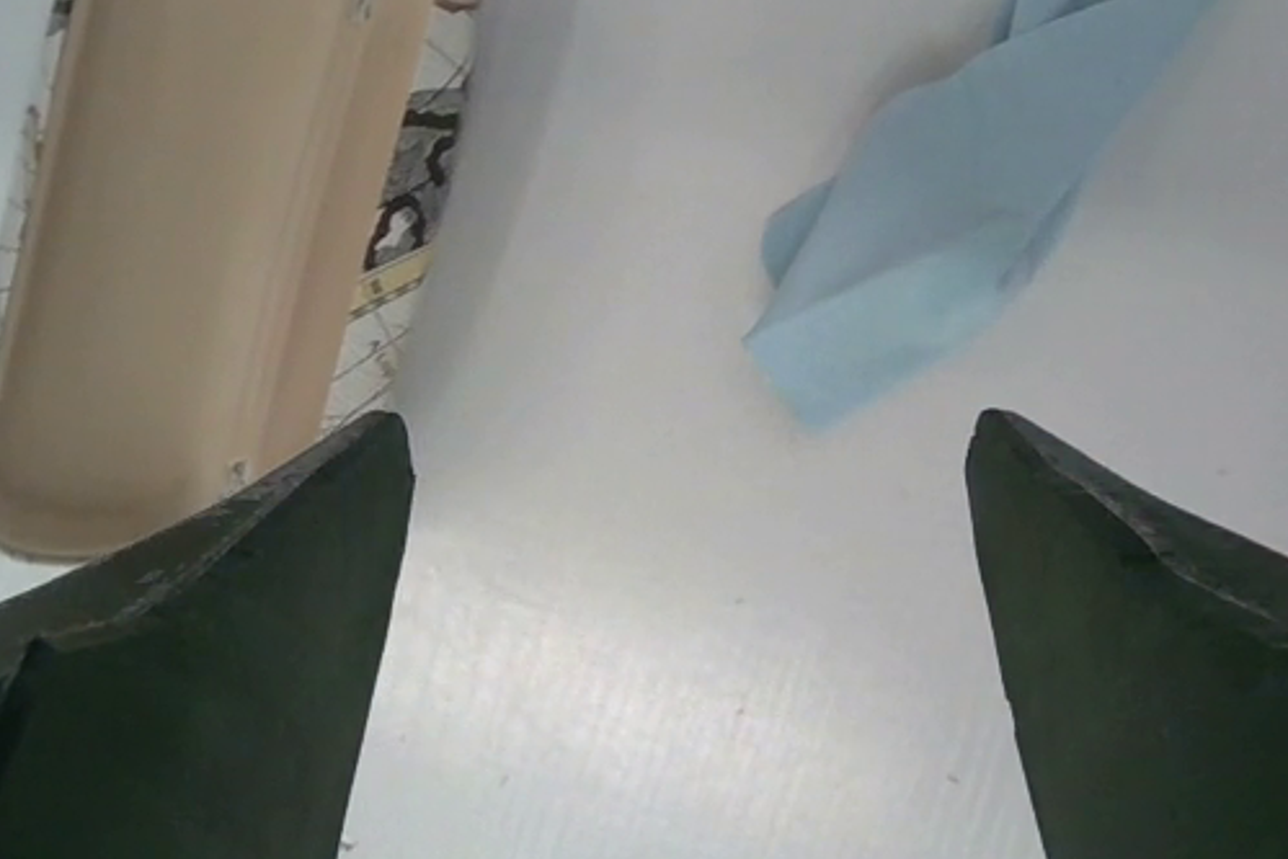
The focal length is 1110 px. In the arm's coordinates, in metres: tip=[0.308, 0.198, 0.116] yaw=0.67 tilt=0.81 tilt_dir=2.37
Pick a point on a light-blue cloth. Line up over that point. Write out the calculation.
Light-blue cloth: pixel (899, 254)
Spot straight below the gripper: (748, 344)
Error right in the picture ≈ 0.032 m
Error up in the picture ≈ 0.021 m
Picture right, in the arm's axes = (cos(yaw), sin(yaw)) = (cos(0.67), sin(0.67)) = (0.784, 0.621)
Picture up, in the arm's axes = (-sin(yaw), cos(yaw)) = (-0.621, 0.784)
Move = error right × picture right + error up × picture up = 0.032 × (0.784, 0.621) + 0.021 × (-0.621, 0.784) = (0.012, 0.036) m
Goal = tip + move = (0.308, 0.198) + (0.012, 0.036) = (0.320, 0.234) m
Distance to move = √(0.012² + 0.036²) = 0.038 m
Lined up before the move (within 0.02 m)? 0.038 ≥ 0.02, so no
